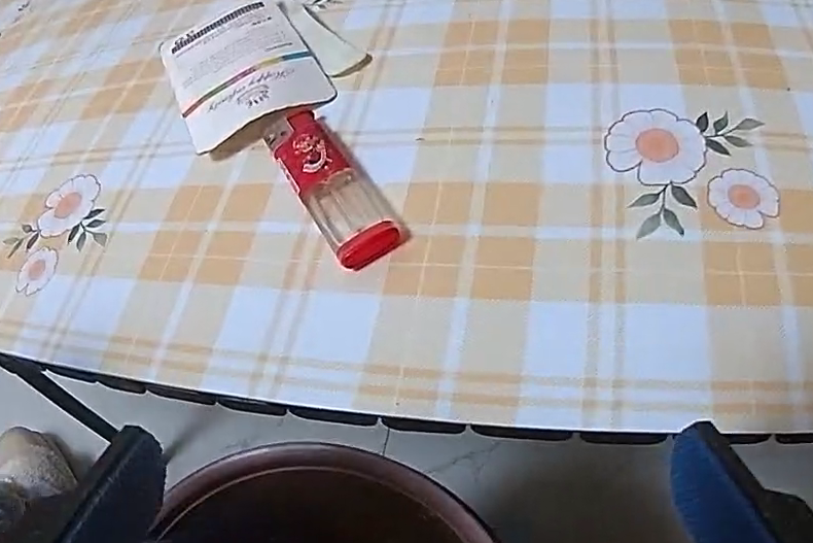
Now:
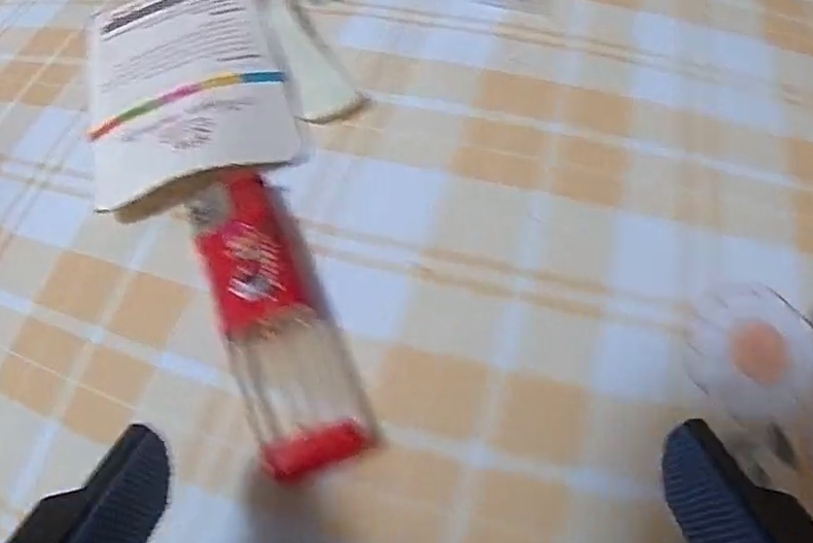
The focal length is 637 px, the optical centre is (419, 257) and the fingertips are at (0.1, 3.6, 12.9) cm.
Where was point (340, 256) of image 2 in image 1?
[366, 144]
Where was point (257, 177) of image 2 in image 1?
[306, 111]
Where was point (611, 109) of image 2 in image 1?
[538, 28]
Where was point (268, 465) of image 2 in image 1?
[341, 260]
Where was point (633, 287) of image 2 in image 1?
[563, 124]
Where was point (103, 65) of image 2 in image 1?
[179, 72]
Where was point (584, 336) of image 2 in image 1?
[532, 156]
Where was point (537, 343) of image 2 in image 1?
[502, 165]
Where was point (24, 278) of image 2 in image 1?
[150, 211]
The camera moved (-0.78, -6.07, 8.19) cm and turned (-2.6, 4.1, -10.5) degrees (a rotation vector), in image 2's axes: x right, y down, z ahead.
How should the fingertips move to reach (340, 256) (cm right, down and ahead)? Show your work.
Same point in image 1: (366, 144)
Lens distortion: small
Without the rotation = (366, 144) rotated by (2.6, -4.1, 10.5) degrees = (344, 101)
Disparity in y = 101 - 256 = -155 px
Pixels from centre = 101 - 257 = -156 px
Depth = (focal length * move down - pixels from centre * move ahead) / disparity = (637 * (-6.07) - (-156) * 8.19) / (-155) = (-3866.59 - (-1277.64)) / (-155) = -2588.95 / (-155) = 16.7 cm
Right of the camera = (x - centre x) * depth / focal length = (340 - 419) * 16.7 / 637 = -2.1 cm
Down from the camera = (y - centre y) * depth / focal length = (256 - 257) * 16.7 / 637 = 0.0 cm
Offset = (right, down, depth) - fingertips = (-2.1, 0.0, 16.7) - (0.1, 3.6, 12.9) = (-2.2, -3.6, 3.8) cm
Would the fingertips close on that exact spot? no
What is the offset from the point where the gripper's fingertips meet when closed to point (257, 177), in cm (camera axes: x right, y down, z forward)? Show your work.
Same point in image 1: (306, 111)
Lens distortion: small
Without the rotation = (306, 111) rotated by (2.6, -4.1, 10.5) degrees = (289, 55)
Disparity in y = 55 - 177 = -122 px
Pixels from centre = 55 - 257 = -202 px
Depth = (focal length * move down - pixels from centre * move ahead) / disparity = (637 * (-6.07) - (-202) * 8.19) / (-122) = (-3866.59 - (-1654.38)) / (-122) = -2212.21 / (-122) = 18.1 cm
Right of the camera = (x - centre x) * depth / focal length = (257 - 419) * 18.1 / 637 = -4.6 cm
Down from the camera = (y - centre y) * depth / focal length = (177 - 257) * 18.1 / 637 = -2.3 cm
Offset = (right, down, depth) - fingertips = (-4.6, -2.3, 18.1) - (0.1, 3.6, 12.9) = (-4.7, -5.9, 5.2) cm
Would the fingertips close on that exact spot? no
